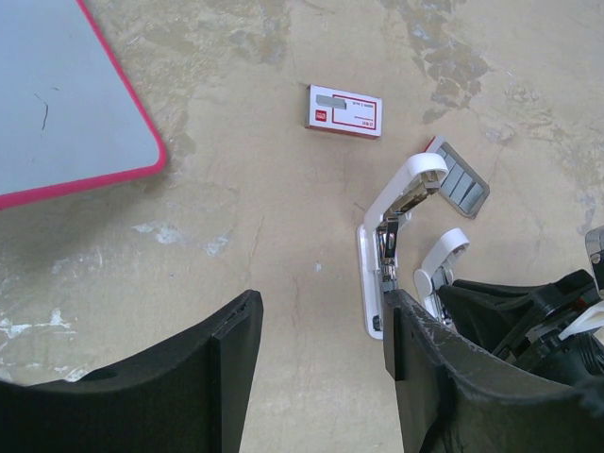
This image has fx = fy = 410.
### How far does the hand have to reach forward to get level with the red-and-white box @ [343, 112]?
0.238 m

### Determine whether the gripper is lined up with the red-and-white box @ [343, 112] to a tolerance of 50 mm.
No

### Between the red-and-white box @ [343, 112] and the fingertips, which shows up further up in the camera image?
The red-and-white box @ [343, 112]

